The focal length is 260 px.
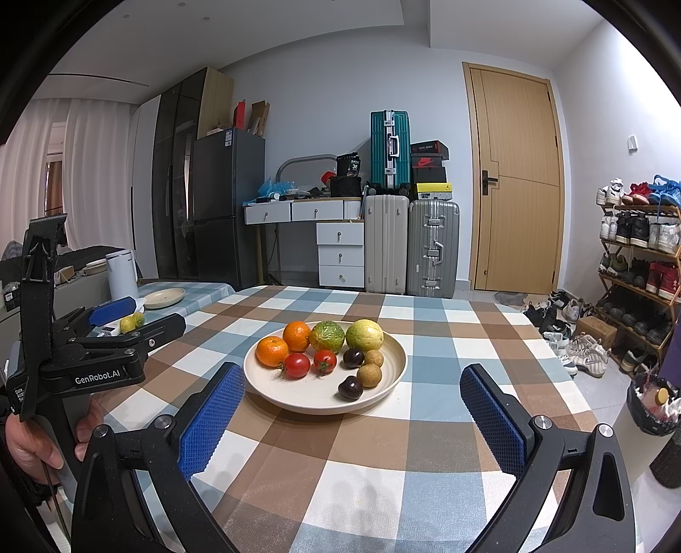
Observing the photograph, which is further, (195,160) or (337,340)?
(195,160)

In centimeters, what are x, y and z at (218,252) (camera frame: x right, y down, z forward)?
(-117.8, -37.0, 205.7)

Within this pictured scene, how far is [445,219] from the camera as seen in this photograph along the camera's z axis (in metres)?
1.60

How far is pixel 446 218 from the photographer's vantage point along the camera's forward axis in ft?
5.24

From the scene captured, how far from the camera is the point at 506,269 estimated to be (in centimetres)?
207.3

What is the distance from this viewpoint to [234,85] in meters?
2.03

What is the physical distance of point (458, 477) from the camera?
0.16 m

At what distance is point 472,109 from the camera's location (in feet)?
5.55

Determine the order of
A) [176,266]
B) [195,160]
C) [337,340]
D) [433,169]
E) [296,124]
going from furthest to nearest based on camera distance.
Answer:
1. [176,266]
2. [296,124]
3. [195,160]
4. [433,169]
5. [337,340]

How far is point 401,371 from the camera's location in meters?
0.28

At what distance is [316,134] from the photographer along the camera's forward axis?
2.06 meters

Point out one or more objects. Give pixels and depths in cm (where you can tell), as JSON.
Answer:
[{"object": "cream plate", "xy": [385, 374], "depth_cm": 30.4}, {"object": "bin", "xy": [653, 404]}]

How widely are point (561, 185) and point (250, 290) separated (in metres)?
2.61

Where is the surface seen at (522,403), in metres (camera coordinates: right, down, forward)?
(0.193, 0.123, 0.232)

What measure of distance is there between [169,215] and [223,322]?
2549mm

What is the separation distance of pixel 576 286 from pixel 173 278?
4004mm

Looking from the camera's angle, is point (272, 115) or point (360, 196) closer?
point (360, 196)

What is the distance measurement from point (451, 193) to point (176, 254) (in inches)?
104.57
